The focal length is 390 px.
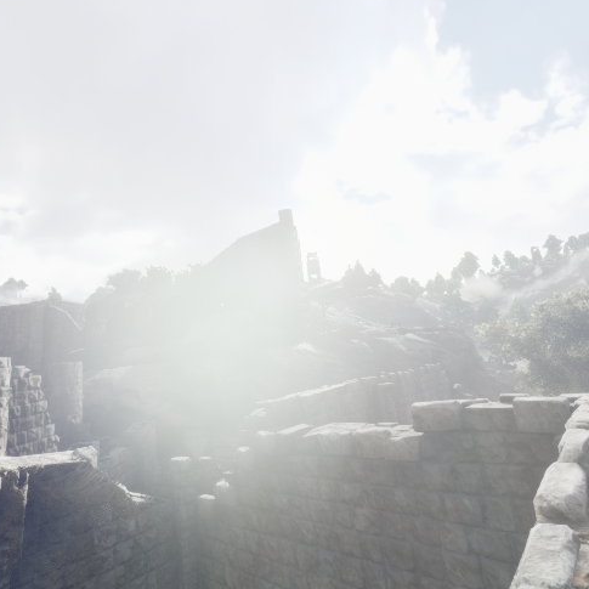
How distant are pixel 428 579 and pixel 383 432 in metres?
2.13

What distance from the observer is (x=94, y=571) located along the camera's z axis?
28.4 ft

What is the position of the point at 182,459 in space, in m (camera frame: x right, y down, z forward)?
(-2.83, 4.15, 10.32)

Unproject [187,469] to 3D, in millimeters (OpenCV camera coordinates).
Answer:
(-2711, 4402, 10346)

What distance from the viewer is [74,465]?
870 centimetres

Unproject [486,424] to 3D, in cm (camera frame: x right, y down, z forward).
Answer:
(277, 186, 579)

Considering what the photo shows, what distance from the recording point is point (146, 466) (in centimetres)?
2222

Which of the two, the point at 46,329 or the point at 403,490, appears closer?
the point at 403,490

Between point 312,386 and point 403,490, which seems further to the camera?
point 312,386

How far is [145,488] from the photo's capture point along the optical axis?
21939 millimetres

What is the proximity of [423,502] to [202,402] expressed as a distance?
21.7 meters

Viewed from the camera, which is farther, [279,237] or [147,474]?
[279,237]

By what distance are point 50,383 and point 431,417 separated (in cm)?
2434

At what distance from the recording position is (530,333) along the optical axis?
24748 millimetres

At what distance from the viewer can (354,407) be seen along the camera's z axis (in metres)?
16.6

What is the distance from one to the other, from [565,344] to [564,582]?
92.0 feet

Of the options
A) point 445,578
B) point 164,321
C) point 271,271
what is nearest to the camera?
point 445,578

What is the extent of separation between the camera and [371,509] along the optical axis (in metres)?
7.02

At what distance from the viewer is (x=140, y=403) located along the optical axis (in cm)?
2628

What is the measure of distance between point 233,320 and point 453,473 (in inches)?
1039

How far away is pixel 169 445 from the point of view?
25.7m

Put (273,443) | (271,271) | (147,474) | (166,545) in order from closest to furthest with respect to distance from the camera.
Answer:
(273,443) → (166,545) → (147,474) → (271,271)

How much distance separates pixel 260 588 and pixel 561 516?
322 inches
